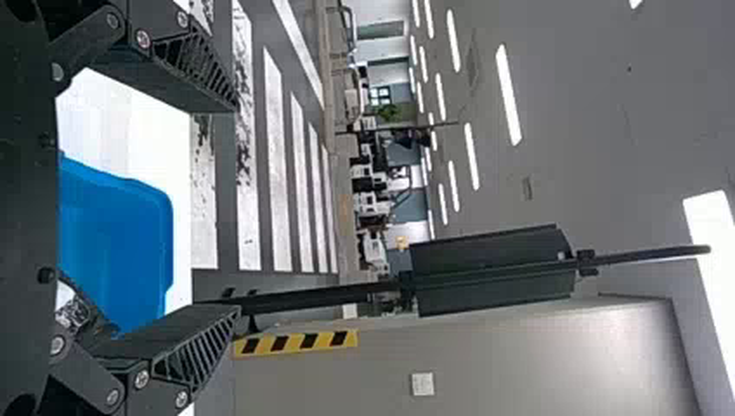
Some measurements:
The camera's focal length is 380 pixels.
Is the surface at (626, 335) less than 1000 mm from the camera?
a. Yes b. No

b. No

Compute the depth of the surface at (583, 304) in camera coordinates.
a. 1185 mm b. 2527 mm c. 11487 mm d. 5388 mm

b. 2527 mm

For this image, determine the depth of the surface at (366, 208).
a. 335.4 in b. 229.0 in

a. 335.4 in

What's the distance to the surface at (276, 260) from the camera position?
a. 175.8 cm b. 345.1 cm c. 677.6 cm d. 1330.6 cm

b. 345.1 cm

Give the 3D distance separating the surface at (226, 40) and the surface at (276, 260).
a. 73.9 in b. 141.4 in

a. 73.9 in

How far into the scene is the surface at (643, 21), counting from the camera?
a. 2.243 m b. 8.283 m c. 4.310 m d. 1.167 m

a. 2.243 m

